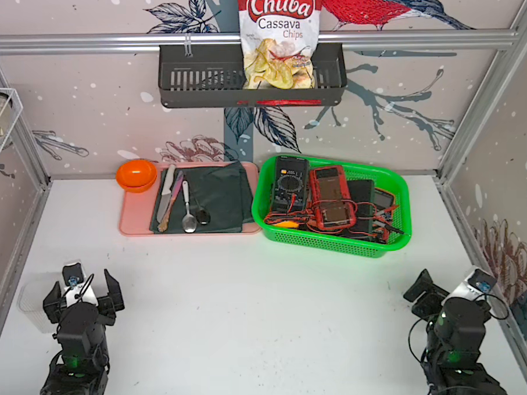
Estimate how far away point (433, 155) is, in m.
1.24
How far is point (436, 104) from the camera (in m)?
1.12
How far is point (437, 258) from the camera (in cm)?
106.1
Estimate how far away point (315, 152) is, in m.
1.24
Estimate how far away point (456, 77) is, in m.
1.06
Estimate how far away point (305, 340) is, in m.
0.91
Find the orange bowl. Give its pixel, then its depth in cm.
(133, 176), 117.9 cm
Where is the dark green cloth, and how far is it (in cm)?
(222, 190), 118.3 cm
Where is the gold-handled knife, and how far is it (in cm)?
(166, 198), 117.0 cm
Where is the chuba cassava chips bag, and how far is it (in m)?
(278, 12), 0.829 m
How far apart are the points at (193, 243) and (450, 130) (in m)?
0.79
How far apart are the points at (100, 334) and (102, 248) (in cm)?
42.0
